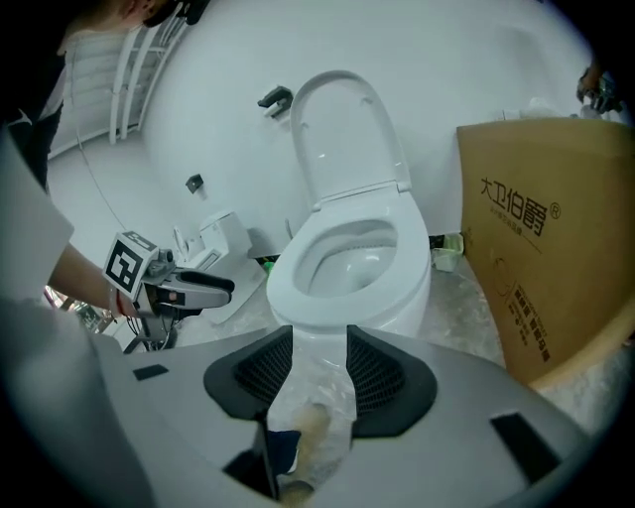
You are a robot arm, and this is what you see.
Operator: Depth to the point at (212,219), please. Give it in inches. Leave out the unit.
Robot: 36.5
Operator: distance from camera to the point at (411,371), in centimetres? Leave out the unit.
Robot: 4.4
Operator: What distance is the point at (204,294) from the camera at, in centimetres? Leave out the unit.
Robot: 17.2
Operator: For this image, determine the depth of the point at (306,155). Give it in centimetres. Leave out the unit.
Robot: 54.8
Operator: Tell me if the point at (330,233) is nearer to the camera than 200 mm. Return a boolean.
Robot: false
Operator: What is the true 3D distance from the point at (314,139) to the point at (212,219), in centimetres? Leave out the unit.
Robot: 86.6
